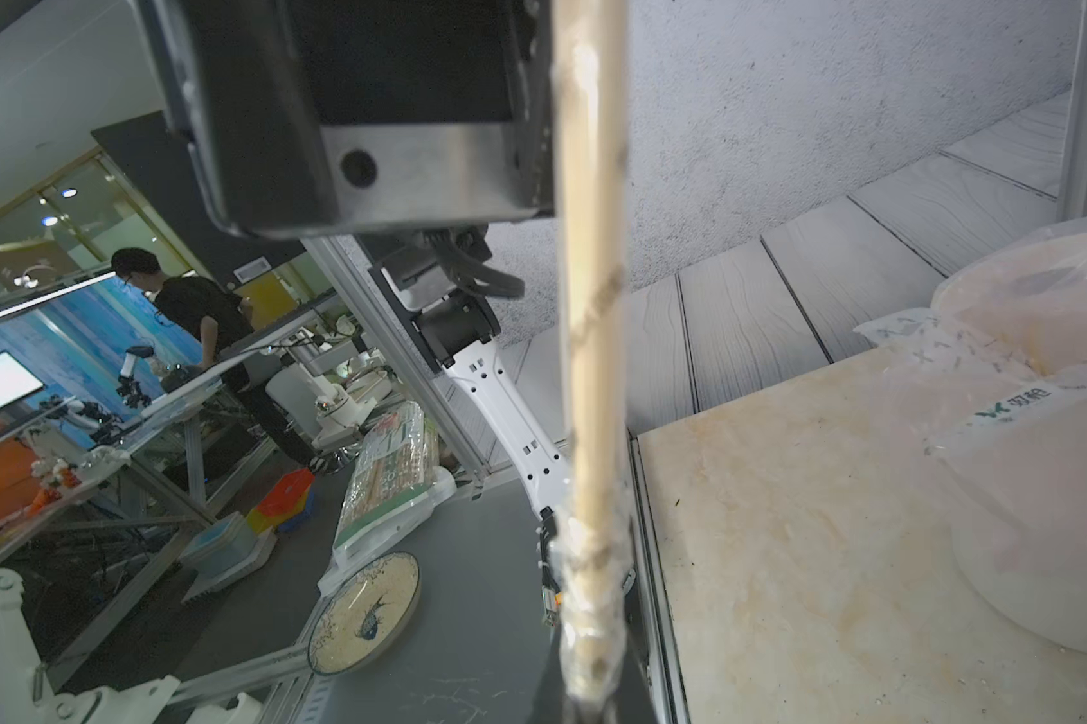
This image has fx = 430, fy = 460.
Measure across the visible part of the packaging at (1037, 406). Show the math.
Real size ≈ 28.5 cm
Opposite edges: (1037, 232), (1037, 631)
Size in the image = 631 - 232 = 399 px
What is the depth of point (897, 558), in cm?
42.5
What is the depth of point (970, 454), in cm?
26.5
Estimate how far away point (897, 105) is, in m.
0.552
